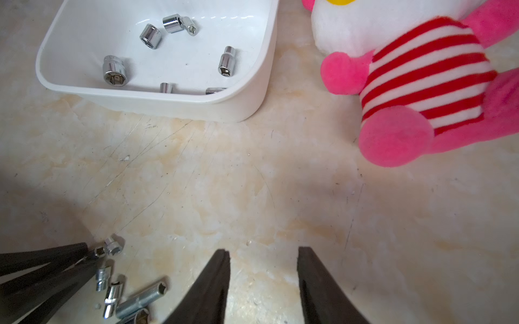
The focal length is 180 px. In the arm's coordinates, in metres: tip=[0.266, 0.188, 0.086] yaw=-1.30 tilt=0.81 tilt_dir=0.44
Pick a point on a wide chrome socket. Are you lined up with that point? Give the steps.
Wide chrome socket: pixel (150, 35)
Where the gripper would land if lowered straight down: (275, 247)
Gap right in the image ≈ -0.161 m
Gap up in the image ≈ 0.239 m
Image right, in the arm's axes = (cos(yaw), sin(yaw)) = (cos(-1.30), sin(-1.30)) = (0.267, -0.964)
Image up, in the arm's axes = (-sin(yaw), cos(yaw)) = (0.964, 0.267)
Move = gap right × image right + gap up × image up = -0.161 × (0.267, -0.964) + 0.239 × (0.964, 0.267) = (0.187, 0.219) m
New position = tip + move = (0.266, 0.188) + (0.187, 0.219) = (0.453, 0.407) m
Length of the move = √(0.187² + 0.219²) = 0.288 m
Lined up (within 0.02 m)? 0.288 ≥ 0.02, so no
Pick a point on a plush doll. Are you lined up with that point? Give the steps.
Plush doll: pixel (406, 56)
Where the gripper would land if lowered straight down: (275, 247)
Gap right in the image ≈ 0.098 m
Gap up in the image ≈ 0.120 m
Image right, in the arm's axes = (cos(yaw), sin(yaw)) = (cos(-1.30), sin(-1.30)) = (0.267, -0.964)
Image up, in the arm's axes = (-sin(yaw), cos(yaw)) = (0.964, 0.267)
Move = gap right × image right + gap up × image up = 0.098 × (0.267, -0.964) + 0.120 × (0.964, 0.267) = (0.142, -0.062) m
New position = tip + move = (0.266, 0.188) + (0.142, -0.062) = (0.408, 0.126) m
Length of the move = √(0.142² + (-0.062)²) = 0.155 m
Lined up (within 0.02 m)? 0.155 ≥ 0.02, so no
